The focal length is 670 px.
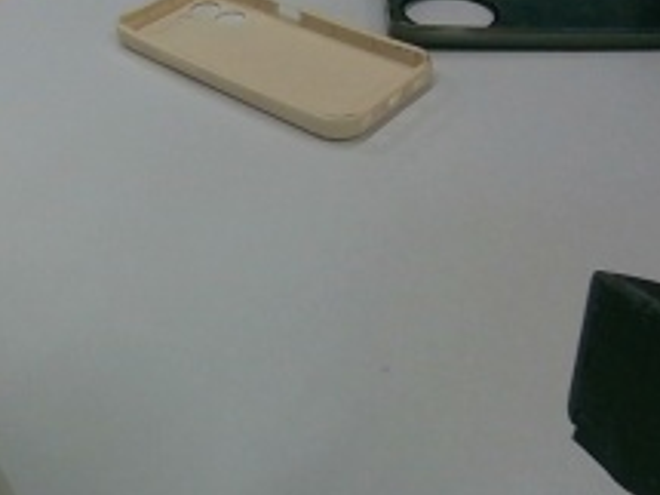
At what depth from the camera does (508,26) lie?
38.2cm

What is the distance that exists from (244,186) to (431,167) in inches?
3.22

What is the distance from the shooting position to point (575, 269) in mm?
264

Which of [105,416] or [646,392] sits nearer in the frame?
[646,392]

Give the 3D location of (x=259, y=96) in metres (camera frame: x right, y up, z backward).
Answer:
(-0.035, 0.073, -0.325)

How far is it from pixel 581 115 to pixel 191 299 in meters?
0.207

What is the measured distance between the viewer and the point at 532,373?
229 millimetres

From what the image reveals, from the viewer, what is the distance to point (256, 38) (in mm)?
376

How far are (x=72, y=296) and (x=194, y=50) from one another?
18.3cm

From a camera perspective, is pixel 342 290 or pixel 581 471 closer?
pixel 581 471

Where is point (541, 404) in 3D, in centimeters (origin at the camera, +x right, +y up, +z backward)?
(6.4, -4.9, -22.1)

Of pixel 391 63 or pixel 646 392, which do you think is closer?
pixel 646 392

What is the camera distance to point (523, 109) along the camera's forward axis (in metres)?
0.338

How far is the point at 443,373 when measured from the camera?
0.743 feet

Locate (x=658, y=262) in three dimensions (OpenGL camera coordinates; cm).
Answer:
(11.8, -0.6, -27.0)

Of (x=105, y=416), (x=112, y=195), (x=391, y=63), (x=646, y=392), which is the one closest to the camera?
(x=646, y=392)

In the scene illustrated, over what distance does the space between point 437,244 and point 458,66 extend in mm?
134

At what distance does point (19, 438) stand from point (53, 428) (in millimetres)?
11

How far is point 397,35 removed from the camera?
0.375 m

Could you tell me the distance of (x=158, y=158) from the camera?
0.298 m

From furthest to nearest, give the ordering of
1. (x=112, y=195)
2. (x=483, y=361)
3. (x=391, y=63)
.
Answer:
(x=391, y=63) → (x=112, y=195) → (x=483, y=361)

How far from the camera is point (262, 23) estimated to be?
390 mm
